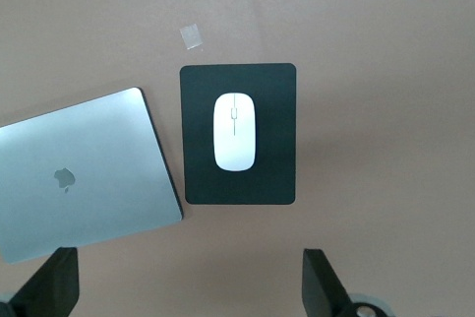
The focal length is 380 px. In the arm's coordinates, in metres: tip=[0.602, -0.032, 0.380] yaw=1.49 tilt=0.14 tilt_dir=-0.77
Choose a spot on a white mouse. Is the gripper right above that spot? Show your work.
White mouse: pixel (233, 119)
Where the gripper would land: (232, 104)
Offset right in the picture ≈ 0.001 m
Offset up in the picture ≈ -0.022 m
Picture right, in the arm's axes = (cos(yaw), sin(yaw)) = (cos(1.49), sin(1.49)) = (0.081, 0.997)
Picture up, in the arm's axes = (-sin(yaw), cos(yaw)) = (-0.997, 0.081)
Move = offset right · picture right + offset up · picture up = 0.001 · (0.081, 0.997) + (-0.022) · (-0.997, 0.081) = (0.022, -0.001) m
Goal = tip + move = (0.602, -0.032) + (0.022, -0.001) = (0.624, -0.033) m
Length of the move = √(0.022² + (-0.001)²) = 0.022 m
Lined up (within 0.02 m)? 0.022 ≥ 0.02, so no
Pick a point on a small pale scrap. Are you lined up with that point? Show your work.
Small pale scrap: pixel (191, 35)
Where the gripper would land: (232, 104)
Offset right in the picture ≈ -0.056 m
Offset up in the picture ≈ 0.095 m
Picture right, in the arm's axes = (cos(yaw), sin(yaw)) = (cos(1.49), sin(1.49)) = (0.081, 0.997)
Picture up, in the arm's axes = (-sin(yaw), cos(yaw)) = (-0.997, 0.081)
Move = offset right · picture right + offset up · picture up = -0.056 · (0.081, 0.997) + 0.095 · (-0.997, 0.081) = (-0.099, -0.048) m
Goal = tip + move = (0.602, -0.032) + (-0.099, -0.048) = (0.503, -0.080) m
Length of the move = √((-0.099)² + (-0.048)²) = 0.110 m
Lined up (within 0.02 m)? 0.110 ≥ 0.02, so no
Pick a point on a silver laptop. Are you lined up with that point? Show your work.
Silver laptop: pixel (76, 175)
Where the gripper would land: (232, 104)
Offset right in the picture ≈ -0.233 m
Offset up in the picture ≈ -0.105 m
Picture right, in the arm's axes = (cos(yaw), sin(yaw)) = (cos(1.49), sin(1.49)) = (0.081, 0.997)
Picture up, in the arm's axes = (-sin(yaw), cos(yaw)) = (-0.997, 0.081)
Move = offset right · picture right + offset up · picture up = -0.233 · (0.081, 0.997) + (-0.105) · (-0.997, 0.081) = (0.086, -0.241) m
Goal = tip + move = (0.602, -0.032) + (0.086, -0.241) = (0.688, -0.273) m
Length of the move = √(0.086² + (-0.241)²) = 0.256 m
Lined up (within 0.02 m)? 0.256 ≥ 0.02, so no
